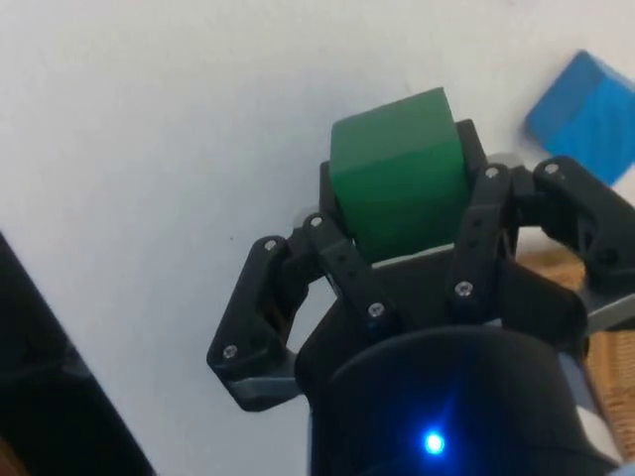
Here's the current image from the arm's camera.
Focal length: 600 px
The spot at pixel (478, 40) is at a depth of 36 cm.
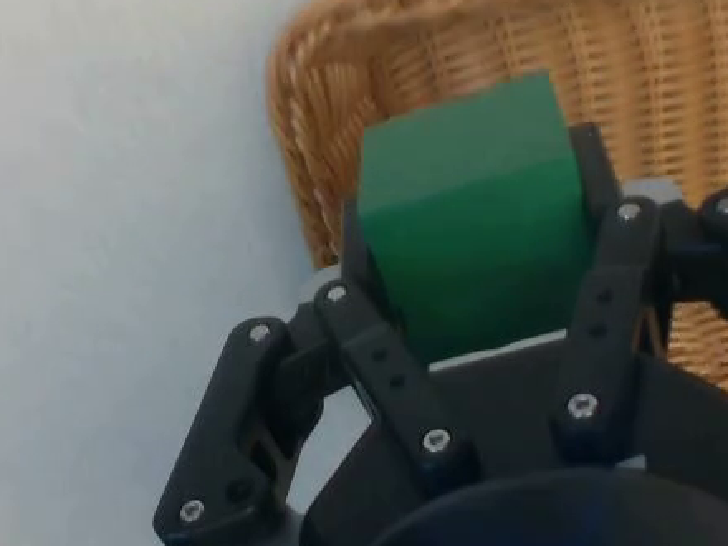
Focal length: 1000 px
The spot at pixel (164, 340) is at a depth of 49 cm.
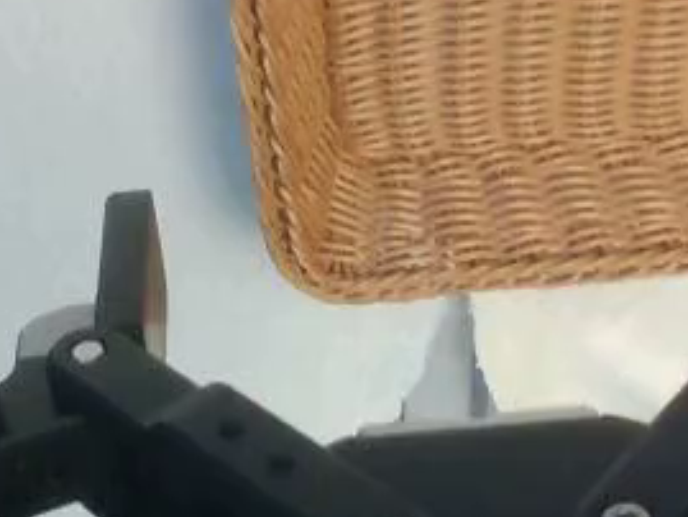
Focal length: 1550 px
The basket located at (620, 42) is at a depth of 61 cm.
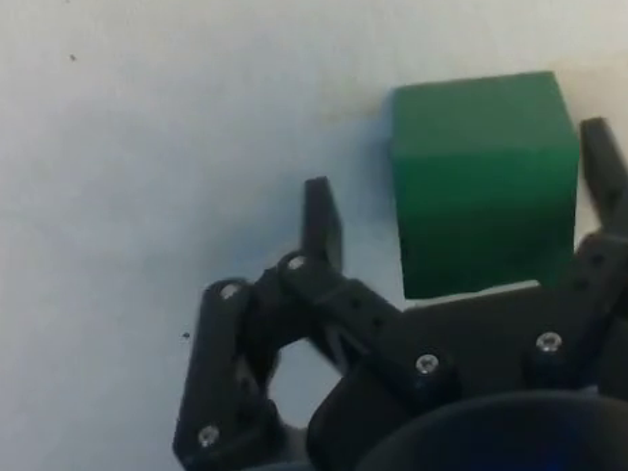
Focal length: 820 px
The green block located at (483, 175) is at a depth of 21 cm.
